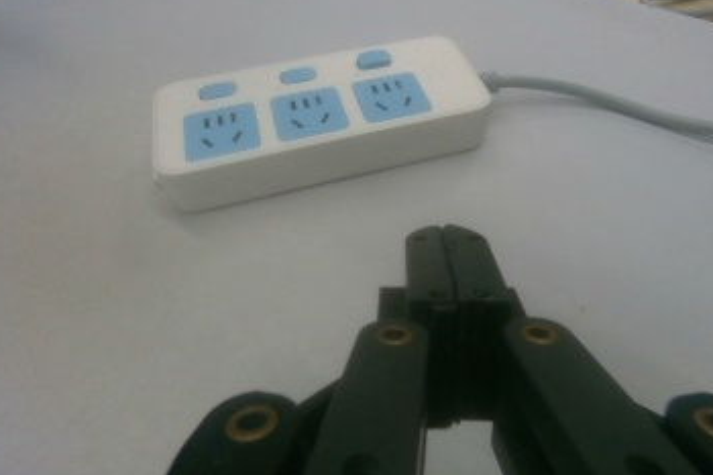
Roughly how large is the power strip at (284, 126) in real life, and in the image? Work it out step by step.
Real size ≈ 16.5 cm
Edge pixels: (152, 153), (484, 86)
Apparent size = √((484 − 152)² + (153 − 86)²) = 339 px
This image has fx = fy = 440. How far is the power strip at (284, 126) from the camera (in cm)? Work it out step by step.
Depth = focal length × real size ÷ apparent size = 440 × 16.5 ÷ 339 = 21.4 cm
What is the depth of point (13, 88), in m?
0.276
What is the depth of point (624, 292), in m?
0.193
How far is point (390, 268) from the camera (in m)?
0.201
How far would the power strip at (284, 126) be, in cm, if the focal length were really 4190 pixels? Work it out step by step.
Depth = focal length × real size ÷ apparent size = 4190 × 16.5 ÷ 339 = 203.9 cm
